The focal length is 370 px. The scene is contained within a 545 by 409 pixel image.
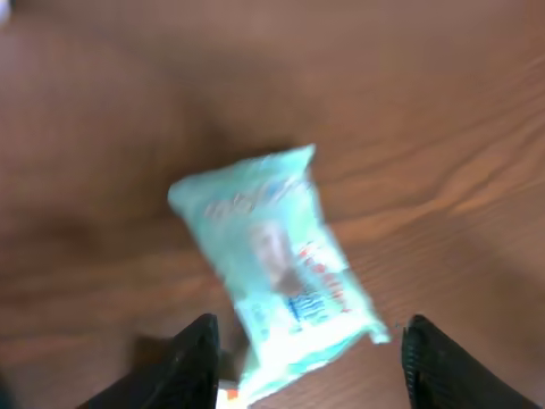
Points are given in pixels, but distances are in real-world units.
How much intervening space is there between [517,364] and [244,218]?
223mm

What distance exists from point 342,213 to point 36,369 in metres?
0.19

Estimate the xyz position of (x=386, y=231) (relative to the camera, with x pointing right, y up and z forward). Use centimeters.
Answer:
(8.0, -1.9, 25.2)

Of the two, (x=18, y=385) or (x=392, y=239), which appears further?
(x=392, y=239)

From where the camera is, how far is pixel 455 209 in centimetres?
27.1

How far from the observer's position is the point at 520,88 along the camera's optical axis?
32.5 cm

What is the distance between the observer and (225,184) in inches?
8.25

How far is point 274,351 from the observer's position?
18.0 cm

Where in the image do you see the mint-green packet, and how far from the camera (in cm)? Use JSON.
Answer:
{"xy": [273, 266], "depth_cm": 19.4}

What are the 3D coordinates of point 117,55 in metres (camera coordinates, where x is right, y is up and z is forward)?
(-0.098, 0.095, 0.243)

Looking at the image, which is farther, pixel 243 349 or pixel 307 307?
pixel 243 349

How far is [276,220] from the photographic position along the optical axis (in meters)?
0.20

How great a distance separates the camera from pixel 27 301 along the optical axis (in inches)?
7.72

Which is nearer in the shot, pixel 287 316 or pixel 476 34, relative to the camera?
pixel 287 316

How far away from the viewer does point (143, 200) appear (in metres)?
0.22

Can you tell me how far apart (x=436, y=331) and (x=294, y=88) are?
0.725 feet

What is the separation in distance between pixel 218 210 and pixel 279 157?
0.05m

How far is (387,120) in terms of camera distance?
0.28 metres
